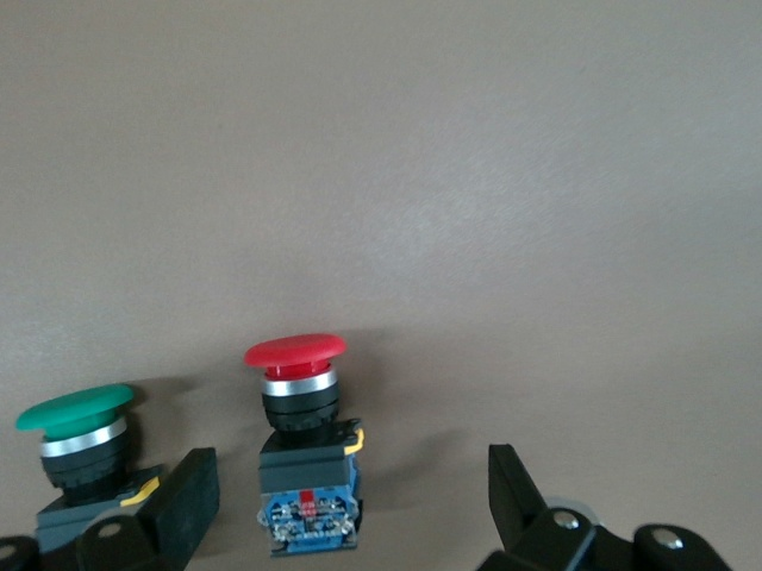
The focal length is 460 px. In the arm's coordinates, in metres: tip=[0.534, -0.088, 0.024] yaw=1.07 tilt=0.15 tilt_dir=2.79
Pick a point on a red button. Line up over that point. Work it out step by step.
Red button: at (294, 357)
Where the gripper would land: (355, 443)
Error right in the image ≈ -0.021 m
Error up in the image ≈ 0.035 m
Image right, in the arm's axes = (cos(yaw), sin(yaw)) = (cos(1.07), sin(1.07)) = (0.480, 0.877)
Image up, in the arm's axes = (-sin(yaw), cos(yaw)) = (-0.877, 0.480)
Move = error right × image right + error up × image up = -0.021 × (0.480, 0.877) + 0.035 × (-0.877, 0.480) = (-0.041, -0.002) m
Goal = tip + move = (0.534, -0.088) + (-0.041, -0.002) = (0.493, -0.090) m
Length of the move = √((-0.041)² + (-0.002)²) = 0.041 m
Lined up already (within 0.02 m)? 0.041 ≥ 0.02, so no
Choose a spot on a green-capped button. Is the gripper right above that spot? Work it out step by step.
Green-capped button: at (73, 415)
Where the gripper would land: (355, 443)
Error right in the image ≈ -0.103 m
Error up in the image ≈ 0.014 m
Image right, in the arm's axes = (cos(yaw), sin(yaw)) = (cos(1.07), sin(1.07)) = (0.480, 0.877)
Image up, in the arm's axes = (-sin(yaw), cos(yaw)) = (-0.877, 0.480)
Move = error right × image right + error up × image up = -0.103 × (0.480, 0.877) + 0.014 × (-0.877, 0.480) = (-0.062, -0.084) m
Goal = tip + move = (0.534, -0.088) + (-0.062, -0.084) = (0.472, -0.172) m
Length of the move = √((-0.062)² + (-0.084)²) = 0.104 m
Lined up (within 0.02 m)? 0.104 ≥ 0.02, so no
